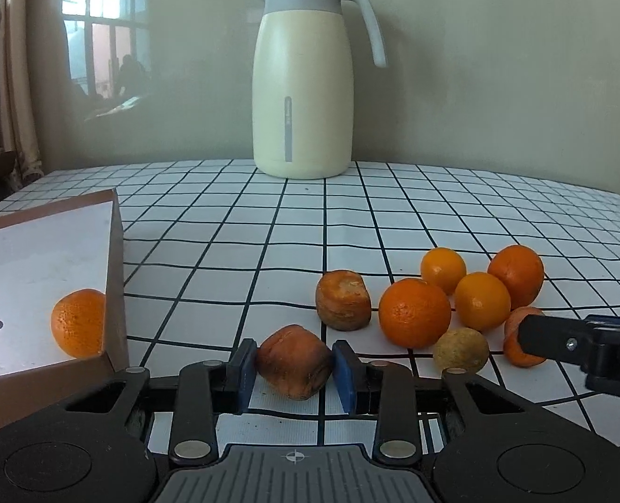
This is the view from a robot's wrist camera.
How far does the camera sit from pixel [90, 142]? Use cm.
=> Around 54.8 cm.
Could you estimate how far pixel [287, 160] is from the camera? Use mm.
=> The camera is 417 mm from pixel [287, 160].
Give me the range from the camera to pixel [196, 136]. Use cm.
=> 54.4 cm from the camera.
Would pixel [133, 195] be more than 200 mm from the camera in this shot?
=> yes
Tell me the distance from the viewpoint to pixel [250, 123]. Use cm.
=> The camera is 53.2 cm from pixel [250, 123].
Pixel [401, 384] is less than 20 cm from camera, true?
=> yes
